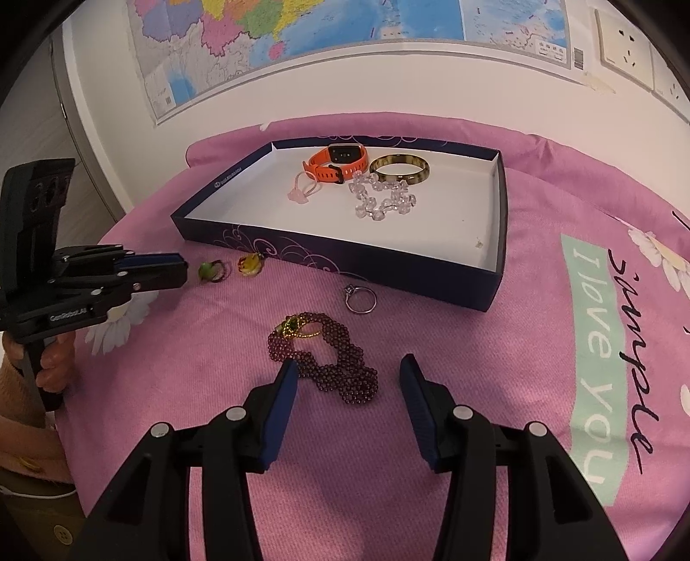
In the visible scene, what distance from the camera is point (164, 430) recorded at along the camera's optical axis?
6.2 centimetres

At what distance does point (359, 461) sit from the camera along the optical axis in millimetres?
101

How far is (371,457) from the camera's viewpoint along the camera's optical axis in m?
0.101

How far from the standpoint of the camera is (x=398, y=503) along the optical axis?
0.279ft

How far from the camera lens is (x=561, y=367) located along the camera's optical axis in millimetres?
105

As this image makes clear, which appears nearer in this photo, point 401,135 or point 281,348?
point 281,348

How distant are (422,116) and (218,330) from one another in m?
0.337

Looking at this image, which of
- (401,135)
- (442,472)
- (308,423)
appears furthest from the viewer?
(401,135)

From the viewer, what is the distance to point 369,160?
0.268m

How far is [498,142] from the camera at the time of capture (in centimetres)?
24.1

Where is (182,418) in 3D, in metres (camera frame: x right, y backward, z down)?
(-0.096, -0.122, 0.070)

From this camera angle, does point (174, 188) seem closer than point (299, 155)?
No

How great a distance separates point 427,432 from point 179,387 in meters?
0.145

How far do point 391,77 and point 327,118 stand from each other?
11.7cm

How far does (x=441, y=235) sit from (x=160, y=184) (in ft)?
3.240

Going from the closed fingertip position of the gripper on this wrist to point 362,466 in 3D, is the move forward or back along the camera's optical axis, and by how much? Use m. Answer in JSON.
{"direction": "back", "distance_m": 0.030}

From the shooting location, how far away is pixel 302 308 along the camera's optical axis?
16.1cm

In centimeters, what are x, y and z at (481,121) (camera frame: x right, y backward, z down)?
(17.2, -24.9, -22.6)

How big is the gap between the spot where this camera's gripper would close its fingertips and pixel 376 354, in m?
0.017

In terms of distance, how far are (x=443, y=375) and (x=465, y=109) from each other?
1.059 ft

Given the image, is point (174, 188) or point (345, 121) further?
point (174, 188)

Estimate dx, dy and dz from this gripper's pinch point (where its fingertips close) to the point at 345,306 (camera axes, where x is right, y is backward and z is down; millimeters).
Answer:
(-2, -28, -32)

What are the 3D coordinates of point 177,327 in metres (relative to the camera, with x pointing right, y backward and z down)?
(-0.126, -0.168, 0.022)

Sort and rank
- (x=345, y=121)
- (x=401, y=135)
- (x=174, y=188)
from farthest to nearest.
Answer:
1. (x=174, y=188)
2. (x=345, y=121)
3. (x=401, y=135)

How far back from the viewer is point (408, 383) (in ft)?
0.341

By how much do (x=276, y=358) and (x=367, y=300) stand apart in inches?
2.47

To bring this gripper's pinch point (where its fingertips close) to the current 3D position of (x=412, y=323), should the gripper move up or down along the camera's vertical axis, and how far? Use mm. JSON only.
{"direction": "up", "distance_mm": 23}
